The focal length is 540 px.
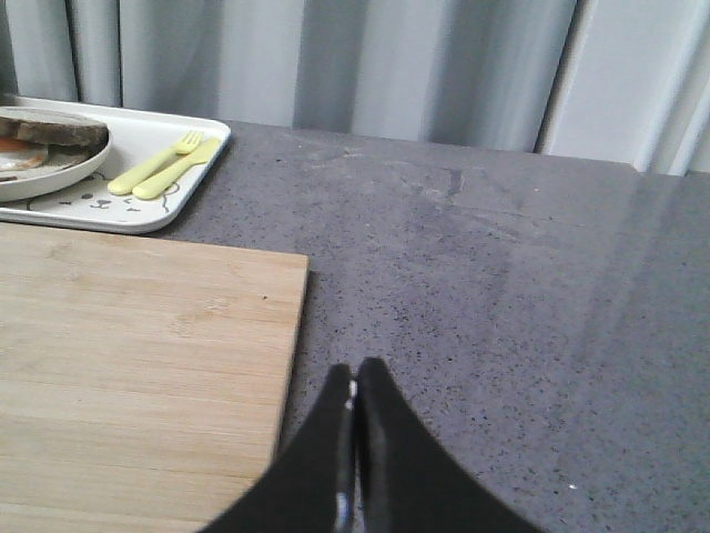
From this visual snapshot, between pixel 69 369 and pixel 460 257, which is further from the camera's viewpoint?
pixel 460 257

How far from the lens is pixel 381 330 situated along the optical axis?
1.226 ft

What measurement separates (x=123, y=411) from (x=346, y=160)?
42.5 cm

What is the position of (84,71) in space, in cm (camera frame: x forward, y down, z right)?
(70.1, -23.1, -33.9)

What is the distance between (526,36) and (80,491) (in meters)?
0.660

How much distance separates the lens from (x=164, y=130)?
2.095 ft

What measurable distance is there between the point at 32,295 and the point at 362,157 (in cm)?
40.2

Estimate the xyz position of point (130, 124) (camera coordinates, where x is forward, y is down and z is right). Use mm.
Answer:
(641, -150, -258)

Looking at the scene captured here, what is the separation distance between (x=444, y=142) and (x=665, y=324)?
400 mm

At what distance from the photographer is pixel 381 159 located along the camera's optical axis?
2.144 feet

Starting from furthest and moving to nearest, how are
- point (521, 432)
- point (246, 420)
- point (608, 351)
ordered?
point (608, 351) → point (521, 432) → point (246, 420)

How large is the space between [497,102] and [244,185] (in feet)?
1.199

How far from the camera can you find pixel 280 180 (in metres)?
0.569

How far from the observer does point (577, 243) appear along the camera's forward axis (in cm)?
51.8

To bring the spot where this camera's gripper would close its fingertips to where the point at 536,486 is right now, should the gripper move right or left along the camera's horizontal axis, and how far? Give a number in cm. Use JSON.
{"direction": "right", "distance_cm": 9.1}

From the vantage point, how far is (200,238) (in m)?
0.452

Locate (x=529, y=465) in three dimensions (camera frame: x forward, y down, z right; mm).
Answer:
(290, 112, 94)

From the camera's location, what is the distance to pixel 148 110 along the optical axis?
0.731 metres

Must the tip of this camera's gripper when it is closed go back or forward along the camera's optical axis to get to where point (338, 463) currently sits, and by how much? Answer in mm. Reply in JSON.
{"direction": "back", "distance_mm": 41}

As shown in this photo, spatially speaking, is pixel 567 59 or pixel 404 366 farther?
pixel 567 59

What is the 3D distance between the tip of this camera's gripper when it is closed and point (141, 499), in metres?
0.165

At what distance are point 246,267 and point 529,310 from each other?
214mm

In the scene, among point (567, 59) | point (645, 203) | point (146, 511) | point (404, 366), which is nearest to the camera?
point (146, 511)

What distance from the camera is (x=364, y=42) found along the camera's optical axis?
27.05 inches

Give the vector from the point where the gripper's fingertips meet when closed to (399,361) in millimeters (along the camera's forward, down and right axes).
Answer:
(233, 37, 28)

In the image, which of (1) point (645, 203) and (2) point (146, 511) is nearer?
(2) point (146, 511)

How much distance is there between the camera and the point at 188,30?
2.303ft
